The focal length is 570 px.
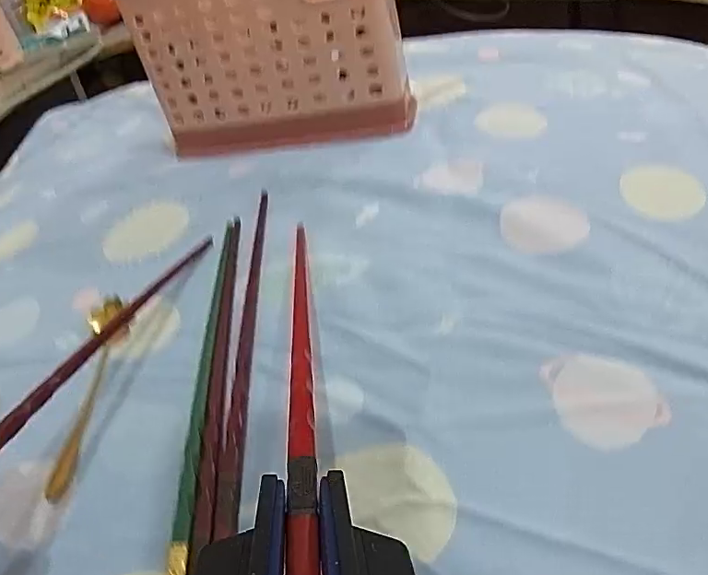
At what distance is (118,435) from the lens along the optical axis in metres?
0.232

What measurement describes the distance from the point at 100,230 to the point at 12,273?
7.5 cm

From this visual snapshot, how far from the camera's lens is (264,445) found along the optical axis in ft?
0.707

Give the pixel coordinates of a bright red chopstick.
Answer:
(300, 343)

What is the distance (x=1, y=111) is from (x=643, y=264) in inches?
25.48

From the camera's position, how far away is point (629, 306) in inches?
9.21

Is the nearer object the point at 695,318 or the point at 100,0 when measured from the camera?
the point at 695,318

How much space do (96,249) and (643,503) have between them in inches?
13.58

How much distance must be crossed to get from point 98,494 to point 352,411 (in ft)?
0.370

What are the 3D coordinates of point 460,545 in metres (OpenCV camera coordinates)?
(0.036, 0.083, 0.171)

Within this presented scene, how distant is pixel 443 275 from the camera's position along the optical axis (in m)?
0.271

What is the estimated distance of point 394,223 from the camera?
0.307 meters

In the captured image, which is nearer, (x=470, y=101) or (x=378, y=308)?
(x=378, y=308)

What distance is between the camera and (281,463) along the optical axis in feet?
0.683

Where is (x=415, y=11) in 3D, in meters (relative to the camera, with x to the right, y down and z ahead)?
(0.090, -0.385, 0.727)

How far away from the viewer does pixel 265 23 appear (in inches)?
13.51

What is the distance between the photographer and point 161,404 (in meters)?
0.242

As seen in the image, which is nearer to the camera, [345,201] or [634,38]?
[345,201]
